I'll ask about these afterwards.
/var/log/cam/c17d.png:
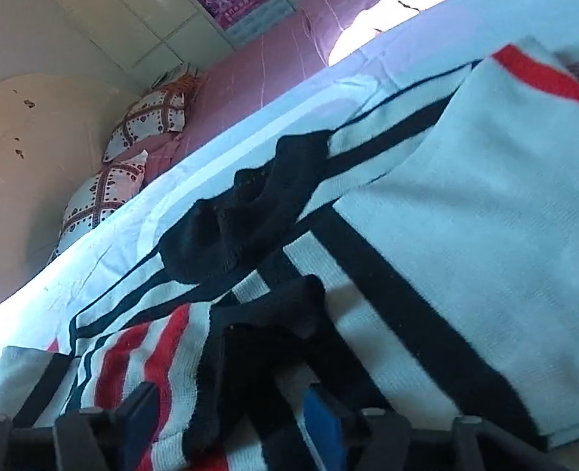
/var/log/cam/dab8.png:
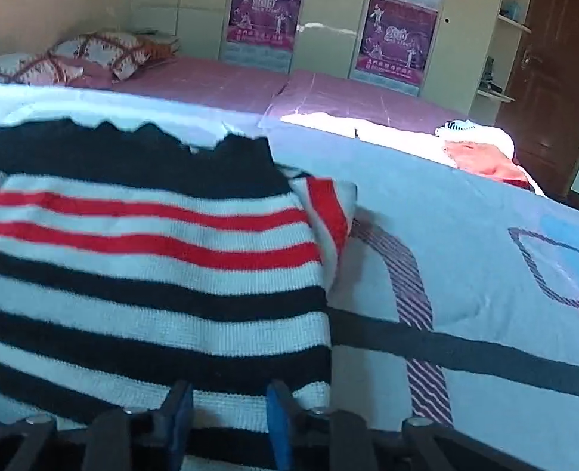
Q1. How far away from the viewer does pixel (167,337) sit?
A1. It's about 0.6 ft away.

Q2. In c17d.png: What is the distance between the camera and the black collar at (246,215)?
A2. The black collar at (246,215) sits about 1.0 ft away.

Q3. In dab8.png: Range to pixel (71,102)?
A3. It's roughly 1.4 ft from the lens.

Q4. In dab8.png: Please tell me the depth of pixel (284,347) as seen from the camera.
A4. Roughly 0.6 ft from the viewpoint.

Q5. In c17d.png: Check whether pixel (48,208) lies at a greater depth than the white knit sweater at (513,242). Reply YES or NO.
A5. YES

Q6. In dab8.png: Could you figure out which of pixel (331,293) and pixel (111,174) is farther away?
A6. Pixel (111,174).

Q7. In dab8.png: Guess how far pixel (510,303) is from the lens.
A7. I'd say 0.9 ft.

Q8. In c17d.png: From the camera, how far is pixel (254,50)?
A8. Maybe 5.8 ft.

